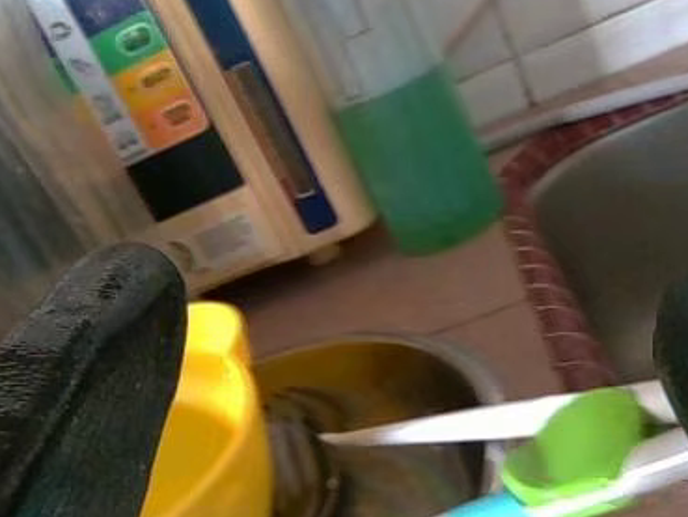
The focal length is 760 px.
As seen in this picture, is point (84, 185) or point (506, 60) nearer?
point (84, 185)

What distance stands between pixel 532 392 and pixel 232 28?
0.694 ft

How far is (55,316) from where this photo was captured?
80 millimetres

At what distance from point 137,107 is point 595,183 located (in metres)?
0.261

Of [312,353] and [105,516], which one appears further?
[312,353]

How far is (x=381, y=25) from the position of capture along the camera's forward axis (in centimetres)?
32.6

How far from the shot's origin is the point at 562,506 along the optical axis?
0.130 metres

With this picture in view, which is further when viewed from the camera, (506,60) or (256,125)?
(506,60)

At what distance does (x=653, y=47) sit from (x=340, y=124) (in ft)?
0.893

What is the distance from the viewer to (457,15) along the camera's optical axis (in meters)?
0.500

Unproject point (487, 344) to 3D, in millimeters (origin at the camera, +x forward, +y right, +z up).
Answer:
(268, 52, -31)

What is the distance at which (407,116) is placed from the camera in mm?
339

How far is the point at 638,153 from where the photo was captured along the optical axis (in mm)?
430

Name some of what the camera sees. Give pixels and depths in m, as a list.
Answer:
- green soap bottle (379,69): 0.331 m
- green-and-white utensil (565,456): 0.132 m

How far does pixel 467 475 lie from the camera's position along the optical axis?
0.191 metres

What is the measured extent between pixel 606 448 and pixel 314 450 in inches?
4.48

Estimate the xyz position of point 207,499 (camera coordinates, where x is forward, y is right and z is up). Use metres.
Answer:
(0.166, -0.030, -0.053)

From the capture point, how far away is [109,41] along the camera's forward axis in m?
0.343
